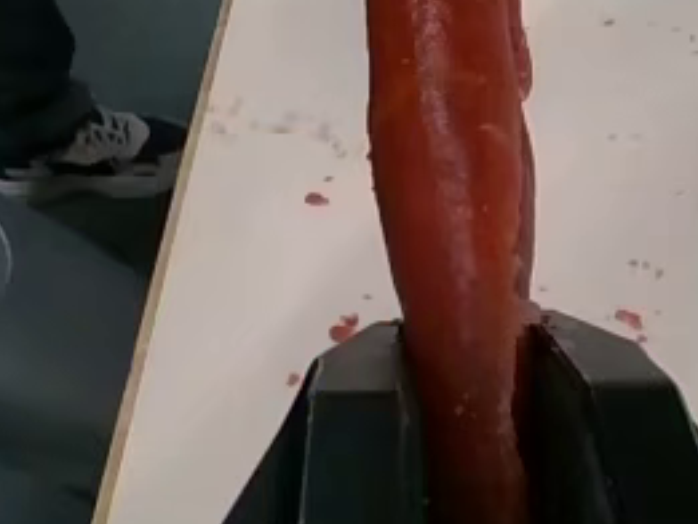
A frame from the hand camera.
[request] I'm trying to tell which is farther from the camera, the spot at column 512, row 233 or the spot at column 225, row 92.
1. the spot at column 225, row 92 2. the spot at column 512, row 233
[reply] 1
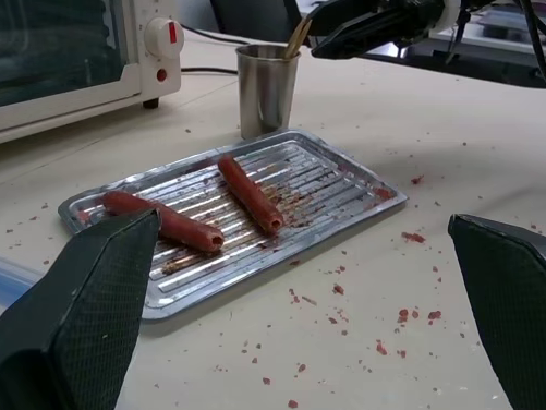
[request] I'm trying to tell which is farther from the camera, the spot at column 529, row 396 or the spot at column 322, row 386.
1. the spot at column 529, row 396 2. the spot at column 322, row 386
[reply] 2
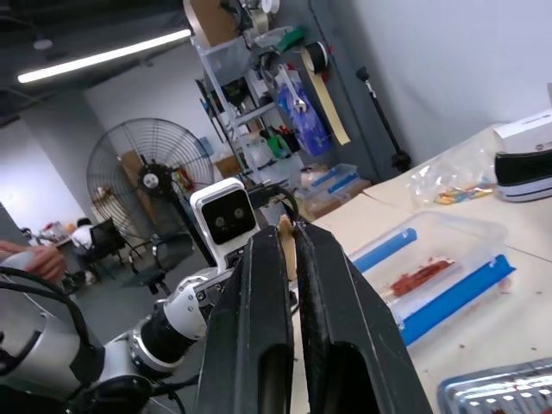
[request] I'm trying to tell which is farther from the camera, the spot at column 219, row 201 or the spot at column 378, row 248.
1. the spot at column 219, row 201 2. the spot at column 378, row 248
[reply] 2
